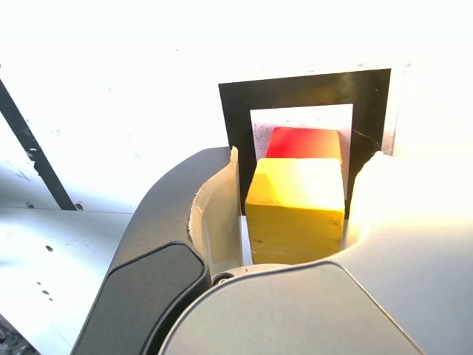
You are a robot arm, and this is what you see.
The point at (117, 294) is 0.142 m above the tabletop.
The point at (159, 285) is 0.139 m above the tabletop.
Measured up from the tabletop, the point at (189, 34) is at 0.000 m.
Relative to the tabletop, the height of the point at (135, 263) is 0.134 m.
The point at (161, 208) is 0.114 m above the tabletop.
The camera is 0.174 m above the tabletop.
